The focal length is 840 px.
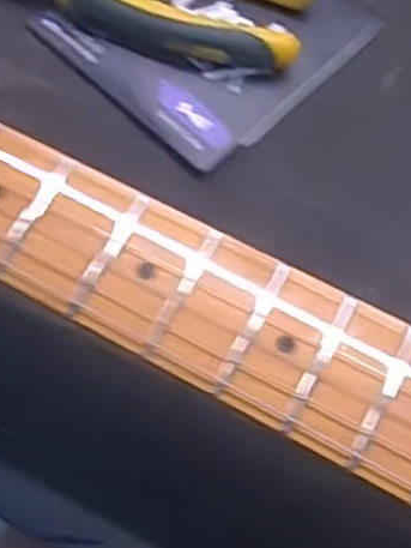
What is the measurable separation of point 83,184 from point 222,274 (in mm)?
54

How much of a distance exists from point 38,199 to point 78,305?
1.48 inches

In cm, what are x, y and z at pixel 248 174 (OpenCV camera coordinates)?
(1.8, -4.1, 34.9)

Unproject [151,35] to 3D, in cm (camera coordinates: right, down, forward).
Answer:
(-2.3, -10.1, 36.6)

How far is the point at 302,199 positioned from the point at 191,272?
0.347ft

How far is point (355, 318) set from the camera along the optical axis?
0.259 metres

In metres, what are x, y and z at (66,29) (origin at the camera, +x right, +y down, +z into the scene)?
(-0.061, -0.106, 0.375)

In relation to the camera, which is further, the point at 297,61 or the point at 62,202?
the point at 297,61

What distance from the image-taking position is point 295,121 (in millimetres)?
364

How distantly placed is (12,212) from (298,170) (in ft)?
0.450

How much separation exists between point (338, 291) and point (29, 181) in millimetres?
104

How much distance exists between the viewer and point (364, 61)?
380mm

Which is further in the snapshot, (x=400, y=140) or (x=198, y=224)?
(x=400, y=140)

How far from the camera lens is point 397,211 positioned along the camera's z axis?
0.353 meters

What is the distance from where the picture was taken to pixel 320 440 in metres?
0.243

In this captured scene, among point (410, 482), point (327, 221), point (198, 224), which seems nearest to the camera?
point (410, 482)

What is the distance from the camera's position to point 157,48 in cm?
36.7

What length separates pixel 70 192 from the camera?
10.57 inches

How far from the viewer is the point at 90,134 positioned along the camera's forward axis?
350 mm

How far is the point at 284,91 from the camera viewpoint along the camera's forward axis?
369 mm

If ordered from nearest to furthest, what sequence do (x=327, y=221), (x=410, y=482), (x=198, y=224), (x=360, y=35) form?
(x=410, y=482) → (x=198, y=224) → (x=327, y=221) → (x=360, y=35)

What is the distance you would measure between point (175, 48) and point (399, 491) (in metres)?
0.214
